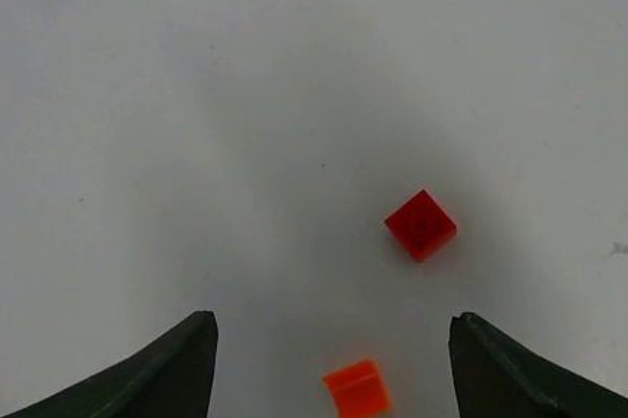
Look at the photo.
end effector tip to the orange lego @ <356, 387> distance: 3.2 centimeters
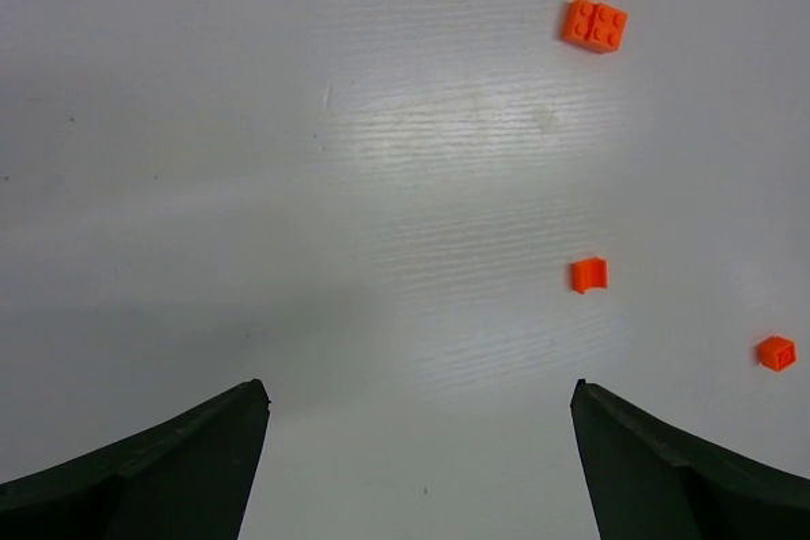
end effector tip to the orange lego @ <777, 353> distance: 29.8 centimeters
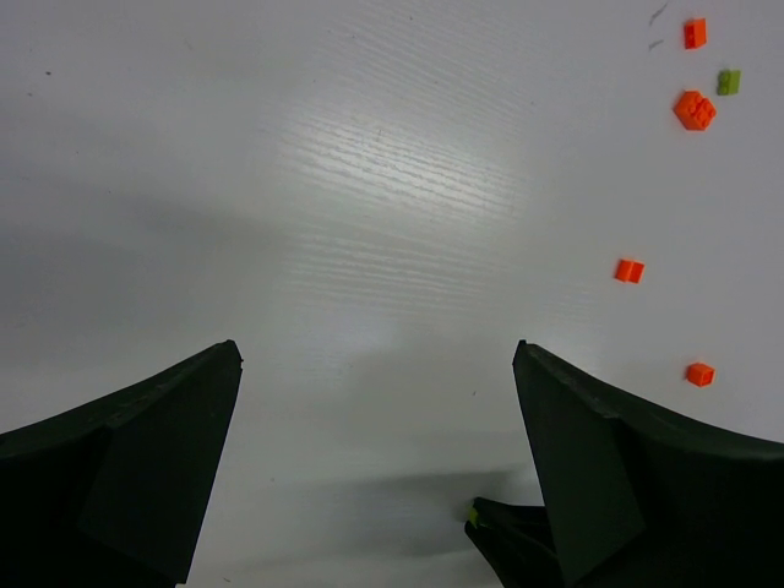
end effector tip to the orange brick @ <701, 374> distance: 40.5 centimeters
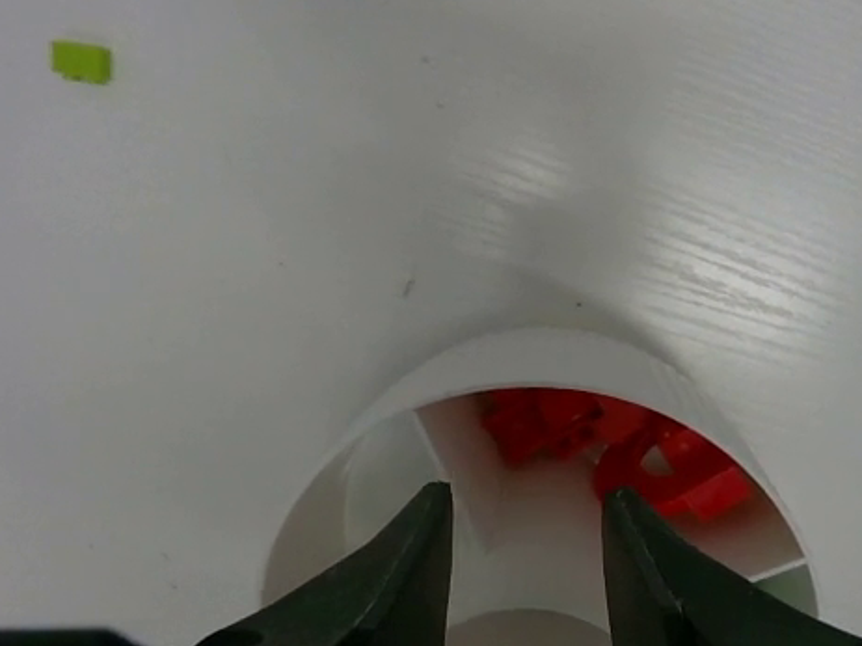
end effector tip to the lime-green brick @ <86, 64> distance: 21.4 centimeters
